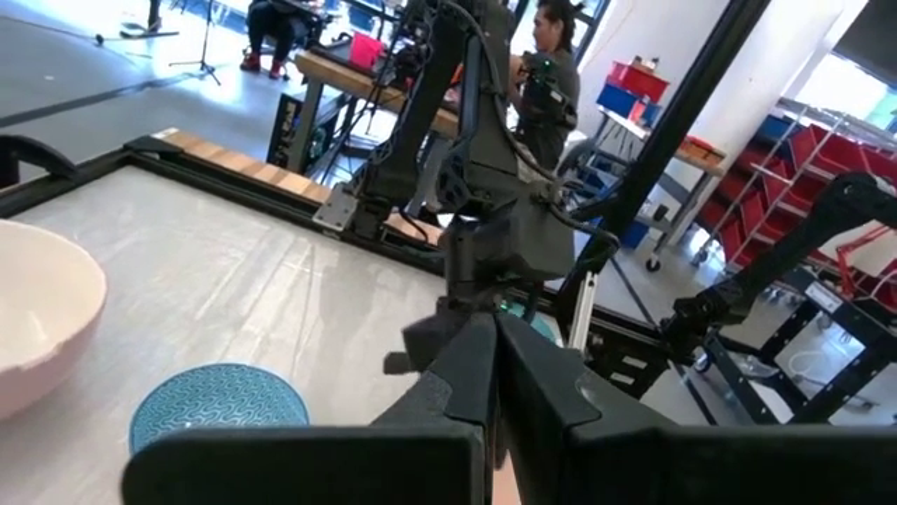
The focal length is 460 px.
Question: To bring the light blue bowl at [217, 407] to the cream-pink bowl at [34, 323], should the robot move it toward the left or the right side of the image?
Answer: Left.

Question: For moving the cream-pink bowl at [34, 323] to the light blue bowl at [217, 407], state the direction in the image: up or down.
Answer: Down.

